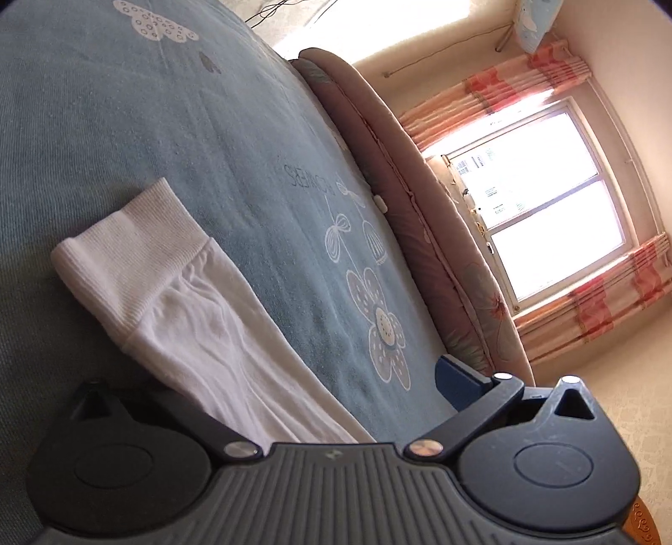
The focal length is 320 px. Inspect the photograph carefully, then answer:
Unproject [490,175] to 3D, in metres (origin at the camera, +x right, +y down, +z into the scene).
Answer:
(1.265, -0.802, 2.276)

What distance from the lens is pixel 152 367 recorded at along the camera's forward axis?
9.0 cm

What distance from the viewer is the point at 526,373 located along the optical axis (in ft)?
2.586

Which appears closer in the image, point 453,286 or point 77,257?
point 77,257

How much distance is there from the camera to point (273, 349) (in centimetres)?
18.6

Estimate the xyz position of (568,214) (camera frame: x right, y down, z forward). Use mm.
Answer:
(1942, -507, 2076)

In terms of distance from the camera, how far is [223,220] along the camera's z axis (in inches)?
7.83

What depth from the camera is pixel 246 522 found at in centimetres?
3.8

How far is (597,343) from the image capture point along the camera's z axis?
6.408 feet

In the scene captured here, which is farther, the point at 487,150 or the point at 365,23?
the point at 487,150

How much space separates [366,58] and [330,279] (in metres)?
1.988

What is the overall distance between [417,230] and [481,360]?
1.367ft

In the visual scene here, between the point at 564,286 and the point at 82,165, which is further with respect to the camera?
the point at 564,286

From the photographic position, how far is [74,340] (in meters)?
0.083

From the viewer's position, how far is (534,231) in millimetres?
2207

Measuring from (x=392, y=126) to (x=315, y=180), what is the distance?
0.592 metres

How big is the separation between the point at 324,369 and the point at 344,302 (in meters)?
0.102
